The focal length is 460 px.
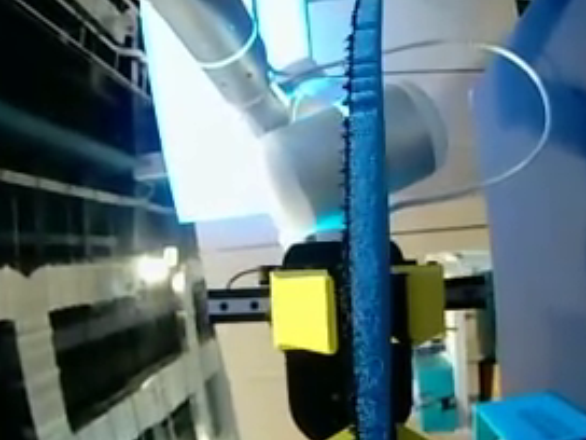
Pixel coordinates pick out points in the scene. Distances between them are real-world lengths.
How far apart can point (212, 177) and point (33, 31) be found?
3.93m

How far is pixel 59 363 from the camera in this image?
13.855ft

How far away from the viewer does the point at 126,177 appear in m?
5.63

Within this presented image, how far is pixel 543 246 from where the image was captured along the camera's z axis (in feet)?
2.16

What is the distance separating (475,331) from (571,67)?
1657 mm

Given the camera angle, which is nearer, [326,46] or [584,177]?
[584,177]

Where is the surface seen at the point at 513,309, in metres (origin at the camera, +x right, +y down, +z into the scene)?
(0.439, 0.178, 0.823)

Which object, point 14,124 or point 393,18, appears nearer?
point 393,18

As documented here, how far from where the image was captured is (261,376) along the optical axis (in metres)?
2.53

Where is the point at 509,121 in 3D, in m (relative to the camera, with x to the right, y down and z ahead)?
(0.402, -0.193, 0.779)

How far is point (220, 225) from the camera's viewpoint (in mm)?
2392

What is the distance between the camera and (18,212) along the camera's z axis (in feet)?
13.11

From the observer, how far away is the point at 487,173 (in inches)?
37.18

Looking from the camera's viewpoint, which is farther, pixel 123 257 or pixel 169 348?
pixel 169 348

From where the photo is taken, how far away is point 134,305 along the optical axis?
5.58 m

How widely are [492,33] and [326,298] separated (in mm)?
2387

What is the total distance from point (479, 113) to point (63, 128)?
4.84 metres

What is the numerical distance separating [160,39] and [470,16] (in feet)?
5.00

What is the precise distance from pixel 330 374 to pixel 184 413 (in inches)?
265.18

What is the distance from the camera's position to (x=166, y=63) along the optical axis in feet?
5.43

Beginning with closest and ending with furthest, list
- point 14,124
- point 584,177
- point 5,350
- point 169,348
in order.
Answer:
1. point 584,177
2. point 5,350
3. point 14,124
4. point 169,348

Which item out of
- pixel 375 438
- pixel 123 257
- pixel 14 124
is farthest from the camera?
pixel 123 257

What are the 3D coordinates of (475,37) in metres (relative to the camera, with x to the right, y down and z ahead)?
(0.894, -0.958, 2.080)
